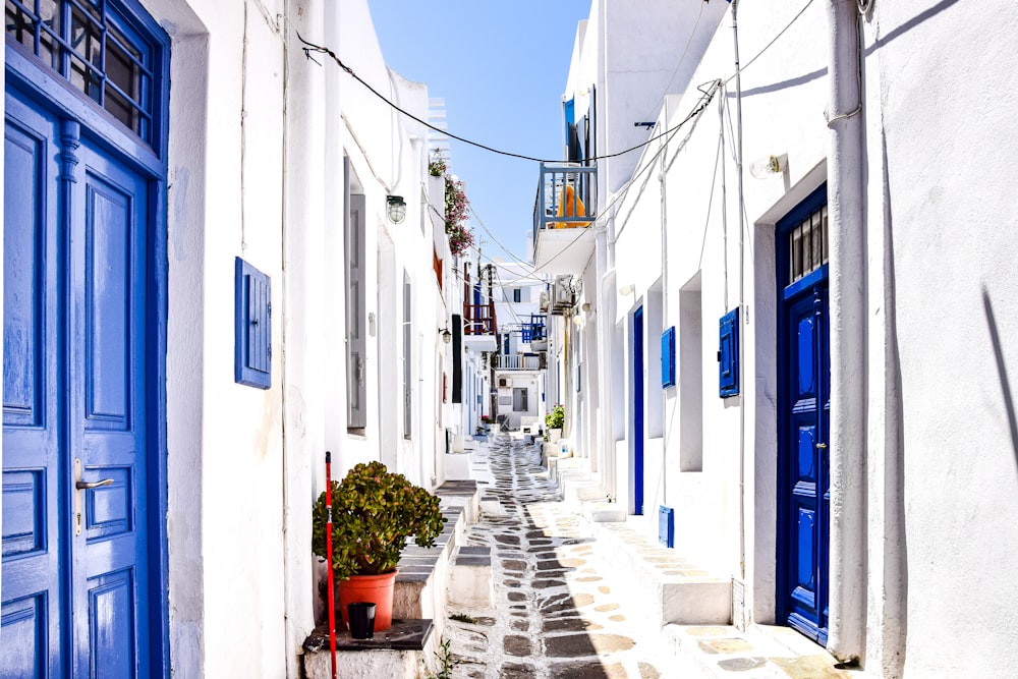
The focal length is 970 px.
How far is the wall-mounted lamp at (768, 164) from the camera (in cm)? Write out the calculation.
Endpoints: (749, 172), (788, 160)
Physical span ≈ 21.3 cm
Apparent span = sqrt((788 - 749)^2 + (172 - 160)^2) = 41 px
Depth = focal length * physical span / apparent span = 970 * 21.3 / 41 = 503.9 cm
